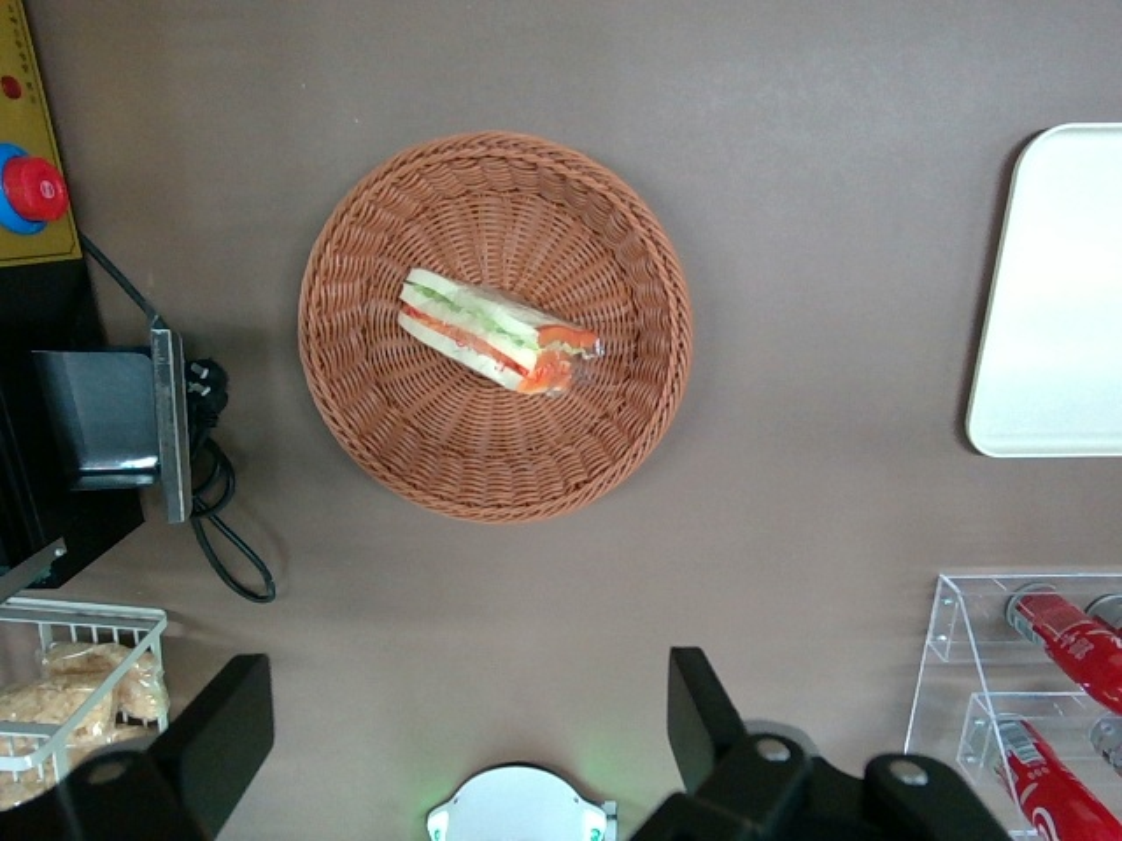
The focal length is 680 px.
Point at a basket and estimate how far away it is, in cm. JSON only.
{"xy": [516, 214], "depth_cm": 51.6}
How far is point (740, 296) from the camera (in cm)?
55.0
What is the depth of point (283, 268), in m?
0.541
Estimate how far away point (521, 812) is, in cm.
69.7
